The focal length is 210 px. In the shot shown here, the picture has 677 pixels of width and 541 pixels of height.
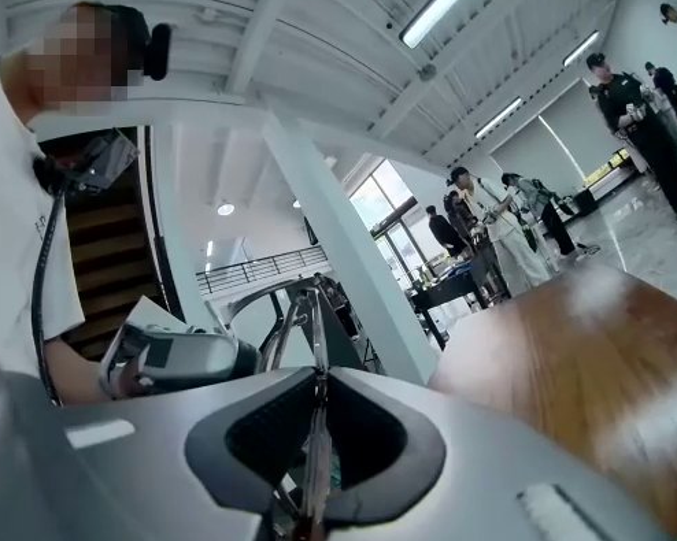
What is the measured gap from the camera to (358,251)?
1127mm

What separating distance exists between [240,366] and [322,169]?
55.83 inches

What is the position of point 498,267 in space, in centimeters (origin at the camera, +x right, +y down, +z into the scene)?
(164.5, -2.0, 186.1)

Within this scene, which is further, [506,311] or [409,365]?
[409,365]

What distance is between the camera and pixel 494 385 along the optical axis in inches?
13.92

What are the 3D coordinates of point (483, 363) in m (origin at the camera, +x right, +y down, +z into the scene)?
(0.372, 0.238, 0.451)

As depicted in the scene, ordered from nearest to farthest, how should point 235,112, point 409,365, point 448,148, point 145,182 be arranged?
1. point 409,365
2. point 235,112
3. point 145,182
4. point 448,148

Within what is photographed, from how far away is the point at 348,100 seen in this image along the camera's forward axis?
1.926 metres

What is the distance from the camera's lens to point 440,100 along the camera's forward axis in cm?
242.5

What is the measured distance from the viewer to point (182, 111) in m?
0.983

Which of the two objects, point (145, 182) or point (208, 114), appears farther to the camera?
point (145, 182)

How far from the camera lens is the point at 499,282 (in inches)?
74.20

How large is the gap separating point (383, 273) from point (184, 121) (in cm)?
174.9

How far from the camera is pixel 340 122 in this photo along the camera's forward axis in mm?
2049

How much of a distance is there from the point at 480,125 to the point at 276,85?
13.386ft

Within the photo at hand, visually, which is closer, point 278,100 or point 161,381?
point 161,381

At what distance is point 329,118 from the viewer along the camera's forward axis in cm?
193.5

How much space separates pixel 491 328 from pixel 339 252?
853 mm

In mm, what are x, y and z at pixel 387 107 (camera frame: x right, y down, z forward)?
(665, -2104, 2235)

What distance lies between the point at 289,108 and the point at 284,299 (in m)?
1.678

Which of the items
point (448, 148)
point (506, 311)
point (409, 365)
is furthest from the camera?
point (448, 148)

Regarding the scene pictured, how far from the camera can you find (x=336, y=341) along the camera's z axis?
131.6 centimetres

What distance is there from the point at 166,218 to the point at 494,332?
144.0 cm
